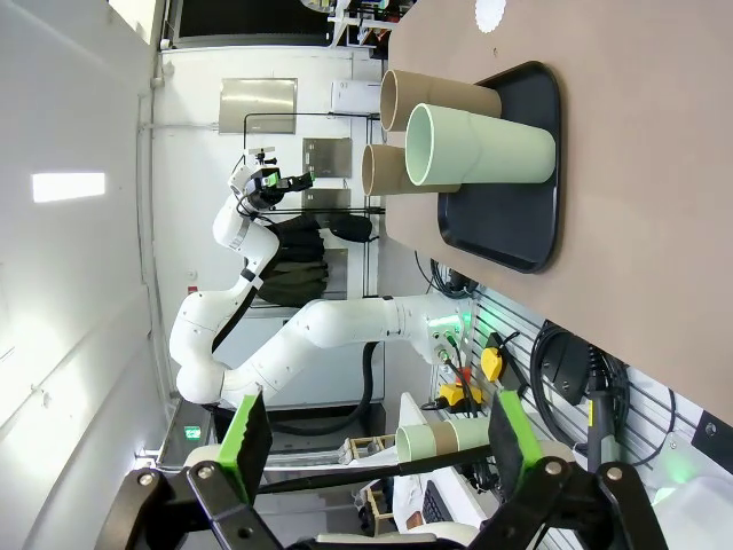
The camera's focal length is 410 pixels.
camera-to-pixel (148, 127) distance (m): 3.7
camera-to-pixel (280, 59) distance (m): 3.9
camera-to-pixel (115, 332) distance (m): 3.1
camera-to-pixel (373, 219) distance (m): 4.4
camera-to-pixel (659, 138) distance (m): 0.3
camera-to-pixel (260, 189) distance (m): 0.9
